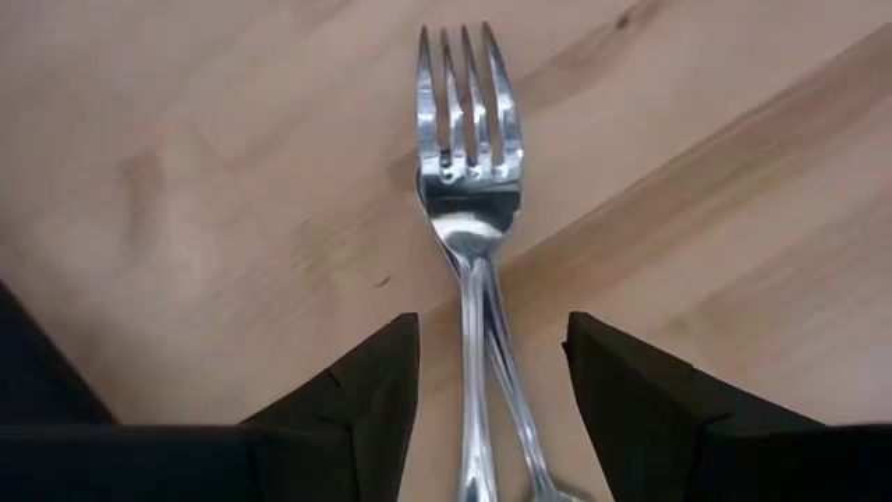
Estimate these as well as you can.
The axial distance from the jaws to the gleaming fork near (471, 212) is 3.3cm.
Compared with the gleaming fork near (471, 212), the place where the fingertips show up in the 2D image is lower.
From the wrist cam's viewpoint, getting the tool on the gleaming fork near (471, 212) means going up.
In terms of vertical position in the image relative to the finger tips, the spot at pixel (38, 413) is further down.
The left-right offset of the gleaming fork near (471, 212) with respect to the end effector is 0.4cm left.
